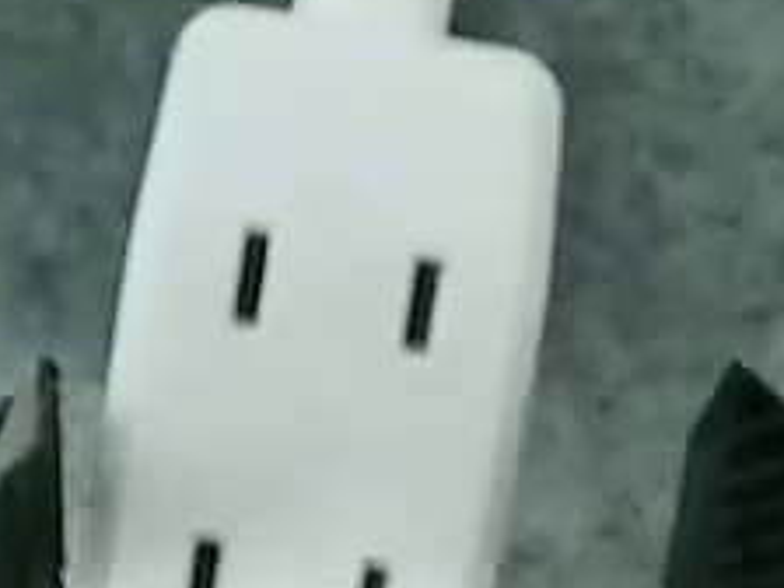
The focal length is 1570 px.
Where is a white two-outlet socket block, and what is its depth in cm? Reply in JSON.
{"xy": [327, 386], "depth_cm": 10.9}
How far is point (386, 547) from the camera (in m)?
0.11
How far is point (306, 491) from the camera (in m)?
0.11
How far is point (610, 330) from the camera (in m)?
0.13
